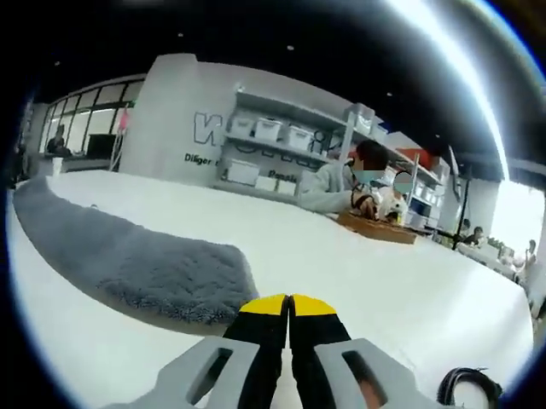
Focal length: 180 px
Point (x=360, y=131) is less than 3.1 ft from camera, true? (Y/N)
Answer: N
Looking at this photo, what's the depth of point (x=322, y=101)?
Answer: 6.0 ft
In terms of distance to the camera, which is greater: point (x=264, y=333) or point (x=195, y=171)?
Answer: point (x=195, y=171)
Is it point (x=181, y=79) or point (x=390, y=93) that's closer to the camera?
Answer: point (x=181, y=79)
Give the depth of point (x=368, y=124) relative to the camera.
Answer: 5.0 ft
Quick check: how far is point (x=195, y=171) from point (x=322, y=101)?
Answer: 5.4 ft
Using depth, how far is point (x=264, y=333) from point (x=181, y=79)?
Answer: 7.9 ft
